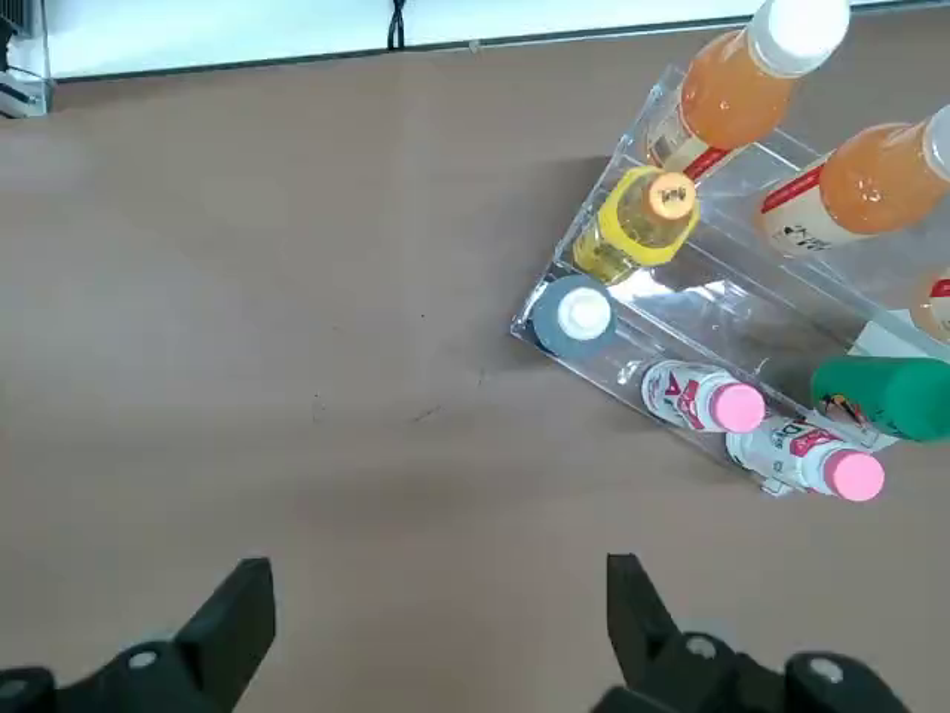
**remaining fingertip advance to the green bottle at (892,394)? Roughly is fine. Don't use digits.**
Two hundred eighty-three millimetres

**The green bottle at (892,394) sits on which side of the fingers, left or right?**
Right

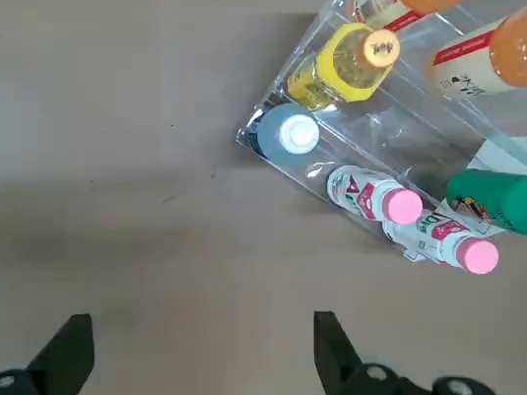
**remaining fingertip advance to the green bottle at (505,200)? Roughly is fine. Don't use digits.**
Two hundred sixty-one millimetres

**The green bottle at (505,200) sits on which side of the fingers, left or right?**
Right

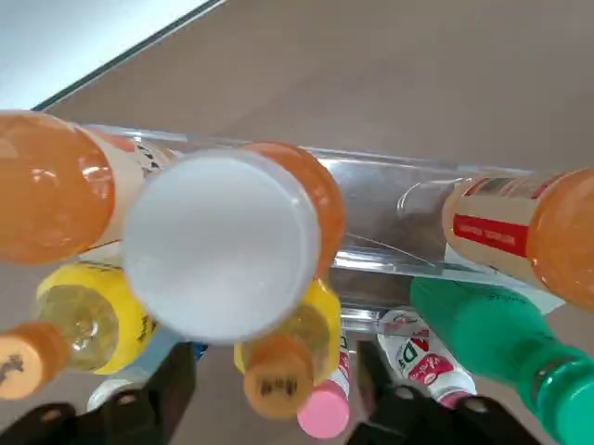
**remaining fingertip advance to the bottle at (497,334)? Roughly is fine. Don't use digits.**
Sixty-eight millimetres

**The orange cap at (33,349) sits on which side of the fingers, left or right?**
Left

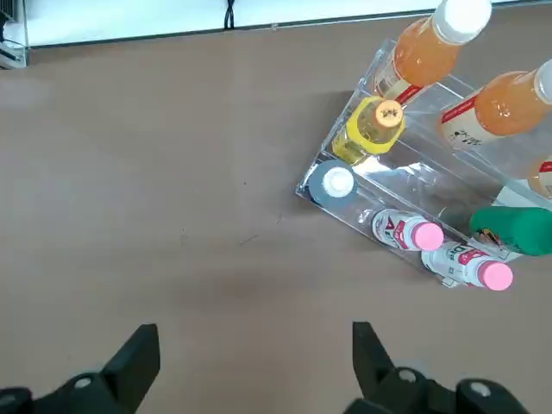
**remaining fingertip advance to the green bottle at (518,228)? Roughly is fine. Don't use digits.**
Two hundred eighty-three millimetres

**The green bottle at (518,228) sits on which side of the fingers, left or right?**
Right

